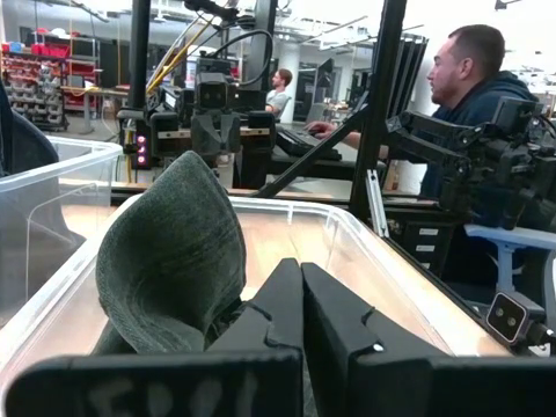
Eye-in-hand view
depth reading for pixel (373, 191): 85.4 cm.
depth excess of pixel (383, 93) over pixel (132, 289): 67.6 cm.
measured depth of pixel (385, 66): 79.9 cm.
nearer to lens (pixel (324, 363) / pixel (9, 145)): Pixel (324, 363).
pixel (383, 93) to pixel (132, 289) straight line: 78.6 cm.
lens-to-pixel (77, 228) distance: 49.9 cm.
